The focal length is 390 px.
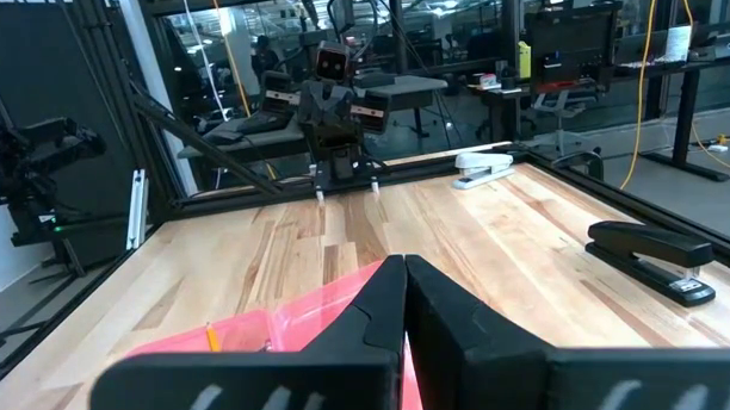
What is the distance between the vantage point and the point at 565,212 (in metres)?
0.540

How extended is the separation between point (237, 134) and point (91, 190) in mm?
2143

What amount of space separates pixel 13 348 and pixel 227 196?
427 millimetres

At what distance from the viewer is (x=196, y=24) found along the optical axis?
341.8 cm

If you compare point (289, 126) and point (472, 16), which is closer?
point (289, 126)

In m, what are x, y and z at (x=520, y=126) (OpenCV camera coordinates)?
(1.536, -0.771, 3.770)

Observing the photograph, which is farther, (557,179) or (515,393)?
(557,179)

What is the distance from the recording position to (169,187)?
2.470 feet

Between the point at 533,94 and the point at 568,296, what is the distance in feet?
7.595

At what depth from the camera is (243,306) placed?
438 millimetres

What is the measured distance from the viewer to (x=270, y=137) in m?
1.104

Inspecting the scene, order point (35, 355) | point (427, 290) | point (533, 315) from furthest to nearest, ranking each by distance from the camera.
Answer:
point (35, 355) → point (533, 315) → point (427, 290)

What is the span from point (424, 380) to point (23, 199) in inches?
35.61

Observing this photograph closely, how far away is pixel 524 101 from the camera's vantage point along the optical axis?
288.6 cm

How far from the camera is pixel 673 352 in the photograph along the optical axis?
34mm

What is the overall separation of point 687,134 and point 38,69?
4651mm

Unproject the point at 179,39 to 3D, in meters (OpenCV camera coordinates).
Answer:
(-1.657, -1.477, 3.448)

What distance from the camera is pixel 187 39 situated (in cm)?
344.8

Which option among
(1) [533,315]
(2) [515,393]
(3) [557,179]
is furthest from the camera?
(3) [557,179]

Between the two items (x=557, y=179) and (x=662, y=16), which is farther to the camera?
(x=662, y=16)

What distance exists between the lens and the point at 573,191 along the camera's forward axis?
1.992 ft

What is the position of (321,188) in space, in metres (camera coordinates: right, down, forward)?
(-0.083, -0.031, 0.741)

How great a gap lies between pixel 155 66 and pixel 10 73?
1.071 m
